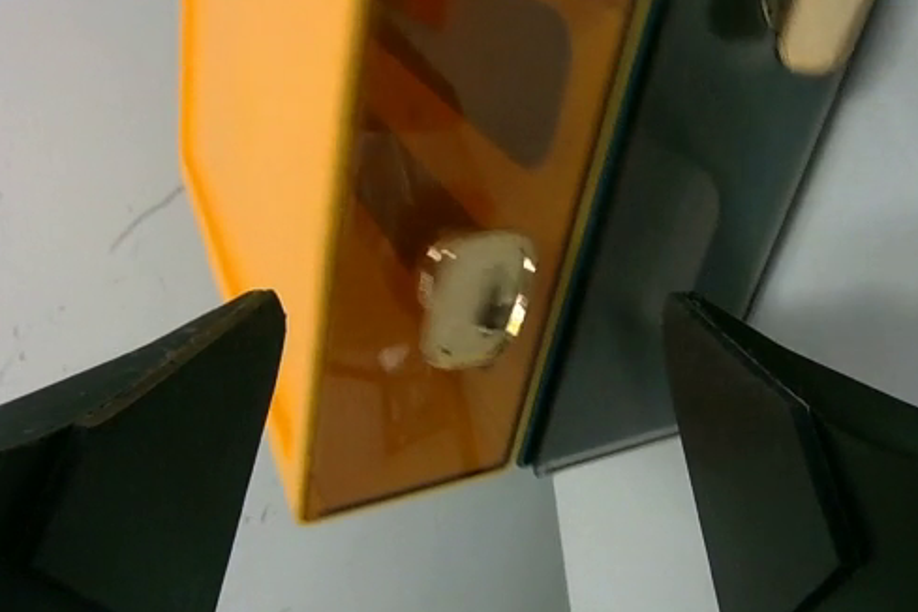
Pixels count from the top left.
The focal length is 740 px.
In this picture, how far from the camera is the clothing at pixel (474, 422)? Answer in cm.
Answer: The camera can't see the clothing from here.
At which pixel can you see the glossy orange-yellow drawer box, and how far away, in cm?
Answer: (260, 122), 22.7 cm
